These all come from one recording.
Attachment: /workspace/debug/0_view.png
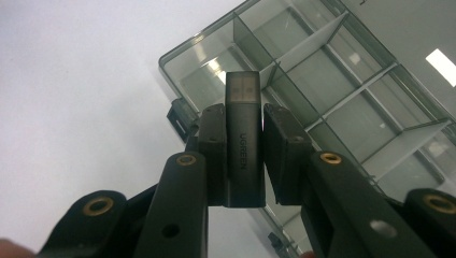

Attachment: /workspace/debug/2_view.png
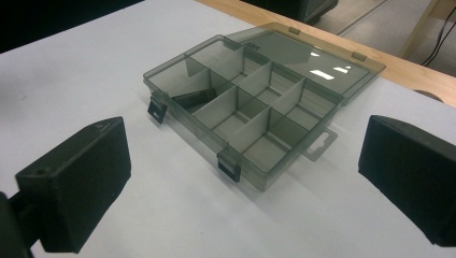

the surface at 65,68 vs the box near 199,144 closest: the box near 199,144
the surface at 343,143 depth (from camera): 257 millimetres
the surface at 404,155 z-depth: 69 millimetres
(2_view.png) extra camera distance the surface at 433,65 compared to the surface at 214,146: 1169 millimetres
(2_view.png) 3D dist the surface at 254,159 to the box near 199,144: 64 millimetres
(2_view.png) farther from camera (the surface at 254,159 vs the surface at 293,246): the surface at 254,159
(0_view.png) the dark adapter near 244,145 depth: 95 millimetres
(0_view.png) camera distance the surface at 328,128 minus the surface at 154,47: -60 millimetres
